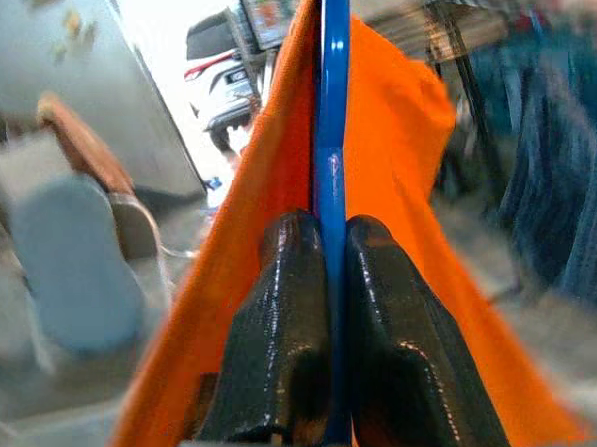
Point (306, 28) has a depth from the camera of 4.4 in.
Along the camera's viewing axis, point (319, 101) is 3.9 in out.
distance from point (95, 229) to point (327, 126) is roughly 39.8 in
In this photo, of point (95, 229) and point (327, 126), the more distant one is point (95, 229).
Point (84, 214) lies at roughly 38.3 in from the camera.
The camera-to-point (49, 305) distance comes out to 39.7 in.
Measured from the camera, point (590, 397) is 36.6 in away.
